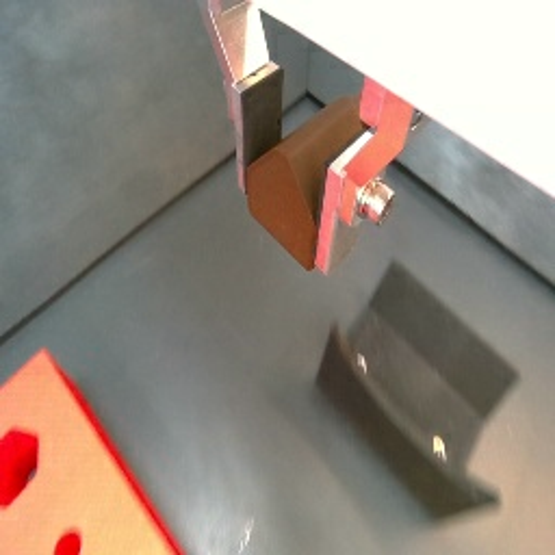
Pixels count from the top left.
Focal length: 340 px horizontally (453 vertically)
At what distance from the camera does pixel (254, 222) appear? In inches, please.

Looks like 14.3 in.

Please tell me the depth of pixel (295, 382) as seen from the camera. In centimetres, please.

Close to 29.1 cm.

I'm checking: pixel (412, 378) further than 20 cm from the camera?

Yes.

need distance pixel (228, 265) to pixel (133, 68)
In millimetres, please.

About 173 mm.

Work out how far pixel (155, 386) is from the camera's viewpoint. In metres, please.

Estimated at 0.284 m.

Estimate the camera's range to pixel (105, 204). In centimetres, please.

Maybe 32.7 cm.

